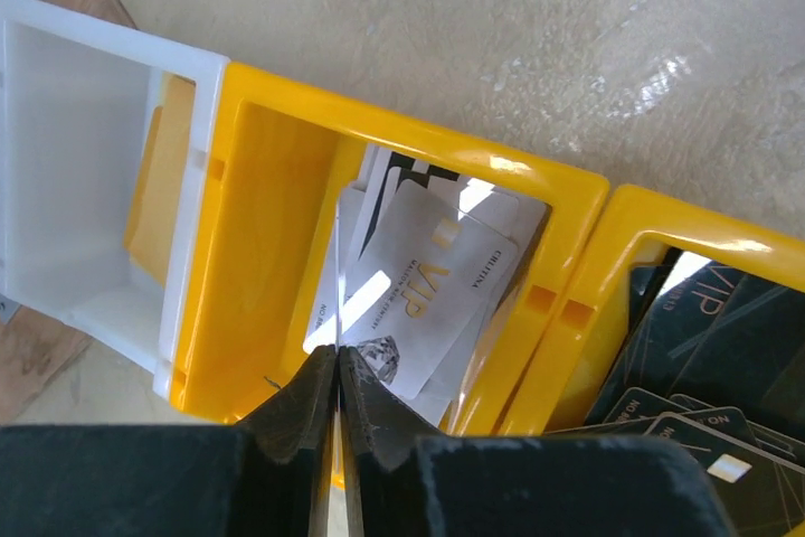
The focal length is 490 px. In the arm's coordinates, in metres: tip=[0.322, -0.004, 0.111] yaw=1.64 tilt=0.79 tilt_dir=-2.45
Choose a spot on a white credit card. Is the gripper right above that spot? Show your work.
White credit card: pixel (422, 279)
Spot straight below the gripper: (419, 308)
Gap right in the image ≈ 0.001 m
Gap up in the image ≈ 0.013 m
Image right, in the arm's axes = (cos(yaw), sin(yaw)) = (cos(1.64), sin(1.64)) = (-0.069, 0.998)
Image up, in the arm's axes = (-sin(yaw), cos(yaw)) = (-0.998, -0.069)
Move = gap right * image right + gap up * image up = 0.001 * (-0.069, 0.998) + 0.013 * (-0.998, -0.069) = (-0.013, 0.000) m
Goal = tip + move = (0.322, -0.004) + (-0.013, 0.000) = (0.309, -0.004) m
Distance to move = sqrt((-0.013)^2 + 0.000^2) = 0.013 m
Lined up (within 0.02 m)? 0.013 < 0.02, so yes
